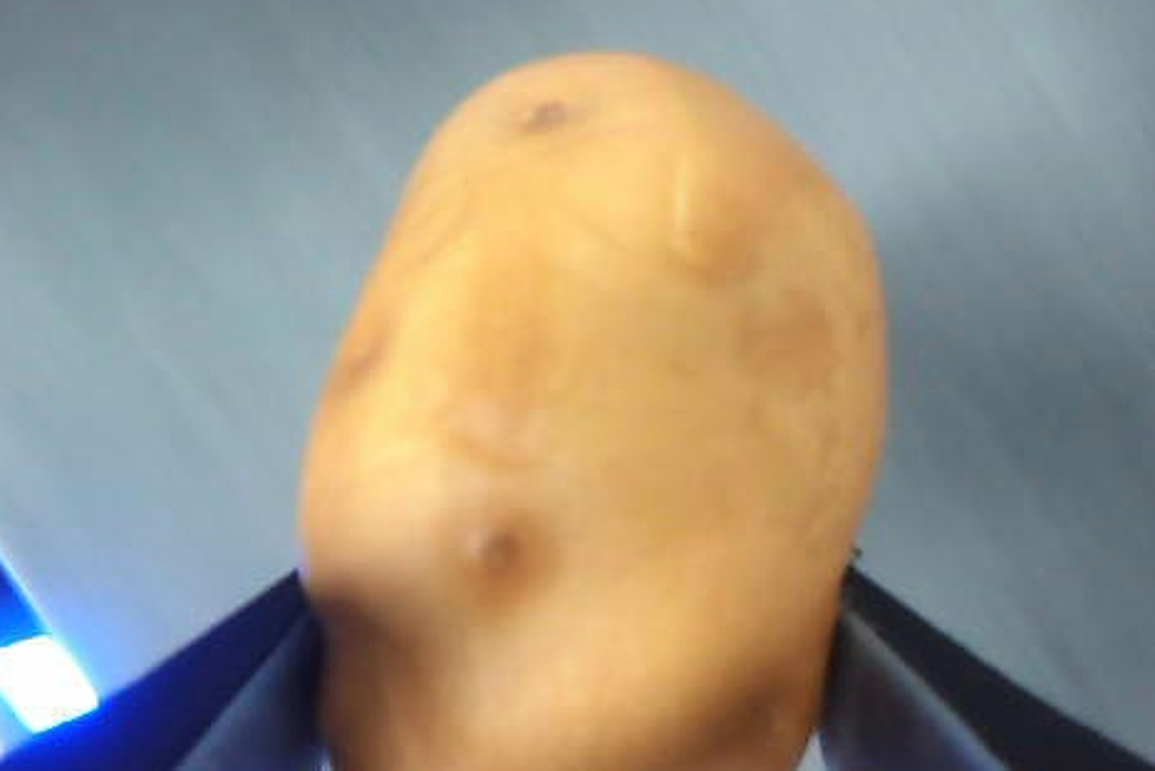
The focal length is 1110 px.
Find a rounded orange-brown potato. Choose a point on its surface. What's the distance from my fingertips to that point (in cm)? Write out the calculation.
Where the fingertips would meet: at (586, 581), depth: about 13.4 cm
Rounded orange-brown potato: at (598, 432), depth: about 9.3 cm
Forward = object depth - fingertip depth = 9.3 - 13.4 = -4.1 cm
Right of the fingertips: about 0.1 cm
Down from the fingertips: about -2.0 cm
Straight-line distance = sqrt(forward^2 + right^2 + down^2) = sqrt((-4.1)^2 + 0.1^2 + (-2.0)^2) = 4.6 cm
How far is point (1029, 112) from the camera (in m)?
0.36
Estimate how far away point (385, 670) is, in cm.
9.8
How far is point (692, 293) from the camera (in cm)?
9.7
